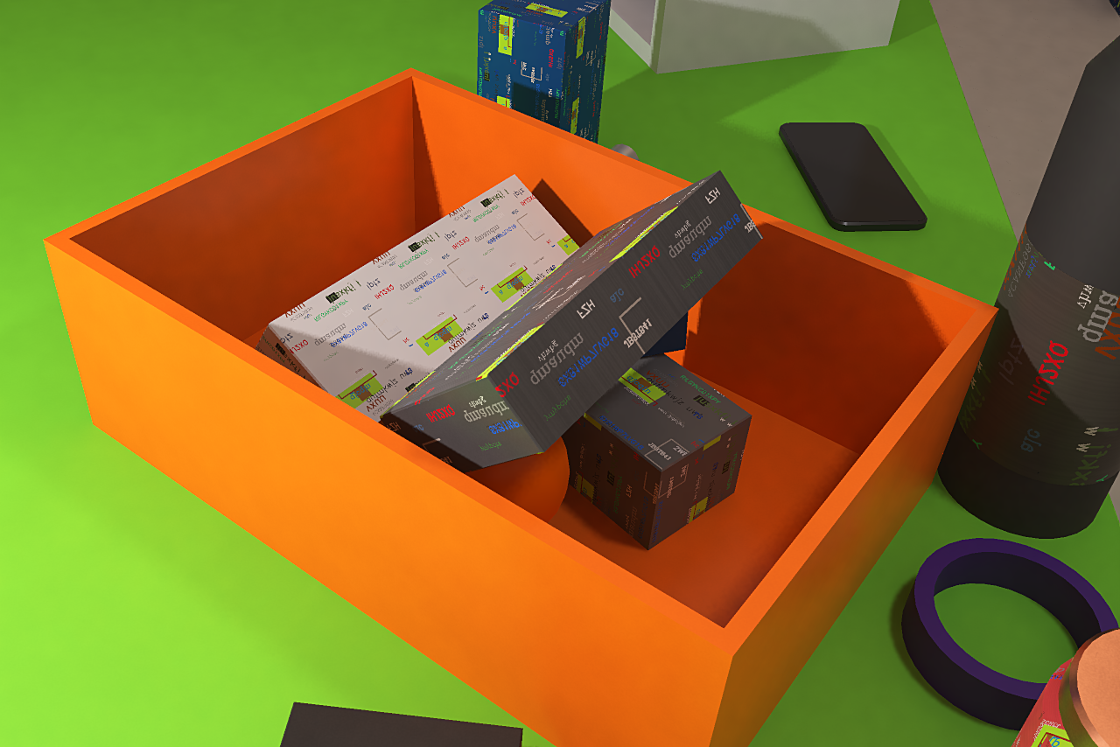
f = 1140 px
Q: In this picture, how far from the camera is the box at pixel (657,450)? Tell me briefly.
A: 21.6 inches from the camera.
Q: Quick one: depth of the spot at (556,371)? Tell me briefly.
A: 17.2 inches, roughly.
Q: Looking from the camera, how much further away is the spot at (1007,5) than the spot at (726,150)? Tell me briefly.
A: I'd say 83.7 inches.
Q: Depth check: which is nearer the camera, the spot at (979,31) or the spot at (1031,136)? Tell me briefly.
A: The spot at (1031,136) is closer.
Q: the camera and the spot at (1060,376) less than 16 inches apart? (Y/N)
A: N
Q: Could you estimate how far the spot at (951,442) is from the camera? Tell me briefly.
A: Depth: 24.3 inches.
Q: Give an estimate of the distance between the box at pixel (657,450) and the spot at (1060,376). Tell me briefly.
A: My estimate is 7.6 inches.
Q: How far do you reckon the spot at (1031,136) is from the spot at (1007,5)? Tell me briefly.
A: They're about 30.1 inches apart.
